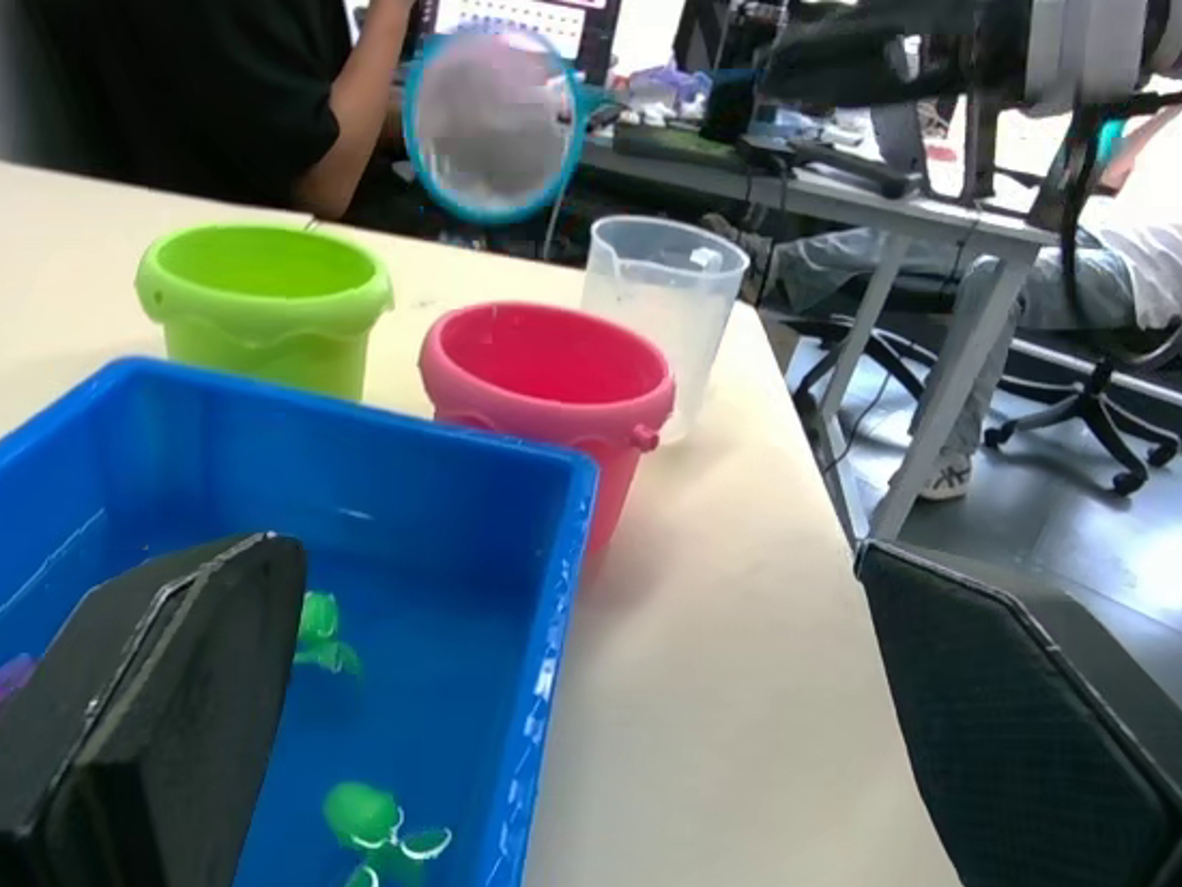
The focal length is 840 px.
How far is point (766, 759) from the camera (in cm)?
28.9
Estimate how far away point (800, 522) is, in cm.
43.2
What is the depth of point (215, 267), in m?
0.399
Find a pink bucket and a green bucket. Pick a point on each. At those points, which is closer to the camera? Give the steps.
Pink bucket: pixel (521, 370), depth ≈ 39.2 cm
Green bucket: pixel (267, 301), depth ≈ 33.7 cm
Depths: 33.7 < 39.2
Answer: green bucket
